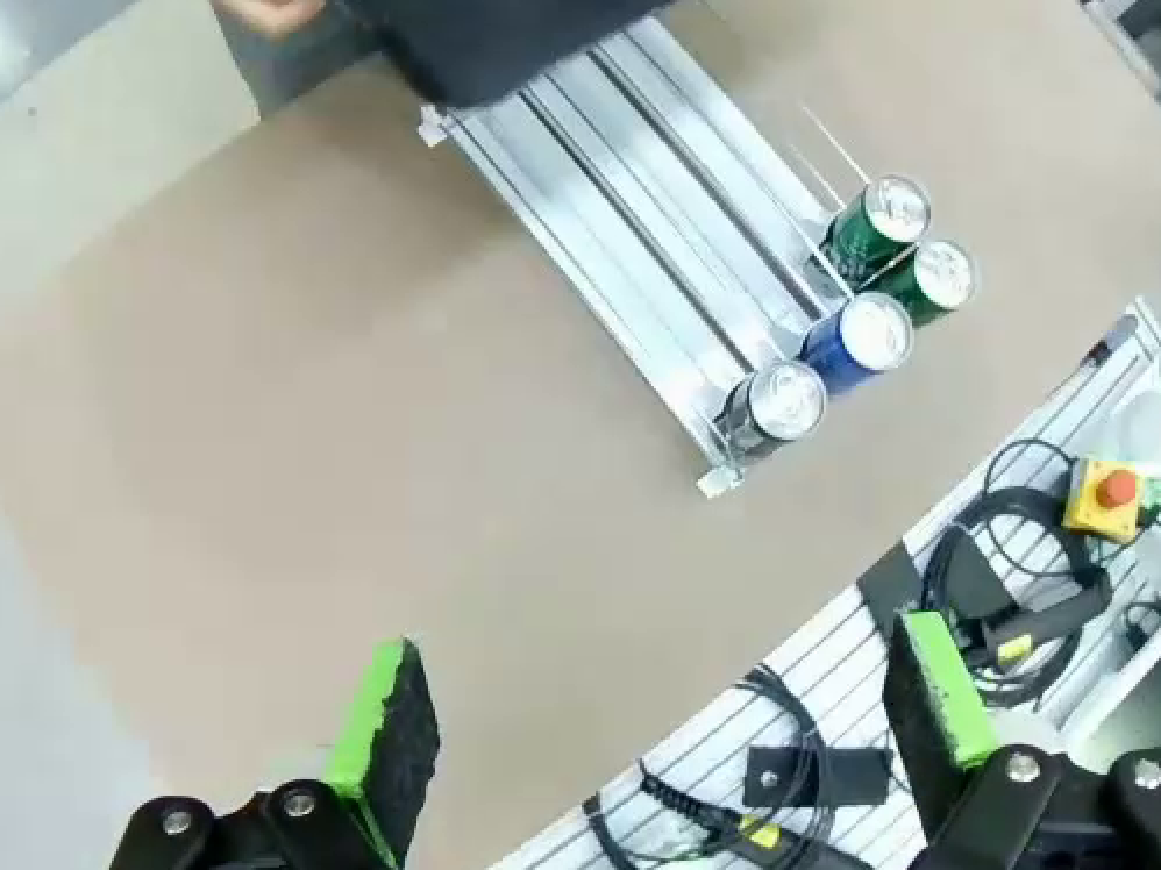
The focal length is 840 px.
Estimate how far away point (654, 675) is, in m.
0.62
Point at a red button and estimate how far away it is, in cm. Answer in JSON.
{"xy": [1120, 487], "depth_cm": 73.7}
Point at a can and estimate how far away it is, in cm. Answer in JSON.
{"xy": [866, 340], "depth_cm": 52.4}
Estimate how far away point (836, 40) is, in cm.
72.0
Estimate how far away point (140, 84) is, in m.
1.55
